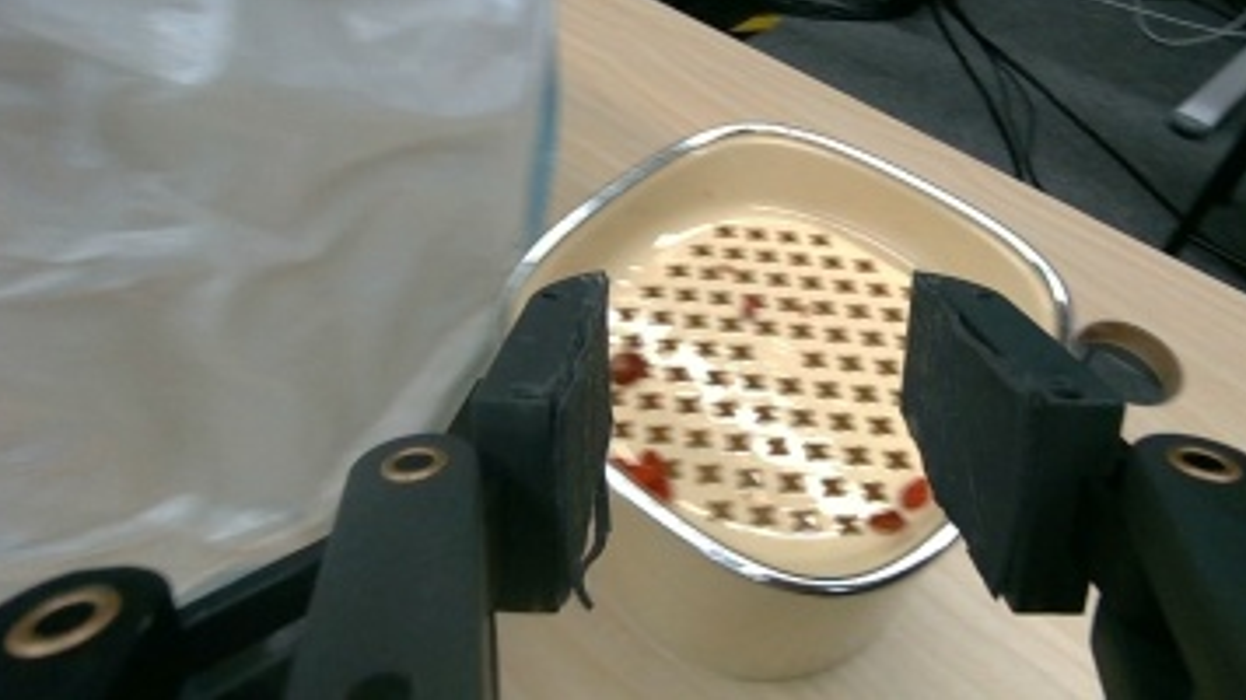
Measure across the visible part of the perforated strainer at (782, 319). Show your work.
Physical size ≈ 18.3 cm
Endpoints: (626, 612), (868, 158)
Size in pixels = √((868 - 626)² + (612 - 158)²) = 514 px
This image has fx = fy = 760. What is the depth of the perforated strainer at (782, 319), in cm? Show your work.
Depth = focal length × physical size / size in pixels = 760 × 18.3 / 514 = 27.1 cm
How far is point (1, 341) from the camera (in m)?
0.141
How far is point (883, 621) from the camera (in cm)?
27.2
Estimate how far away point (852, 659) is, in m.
0.275
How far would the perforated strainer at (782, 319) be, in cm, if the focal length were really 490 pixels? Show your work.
Depth = focal length × physical size / size in pixels = 490 × 18.3 / 514 = 17.4 cm
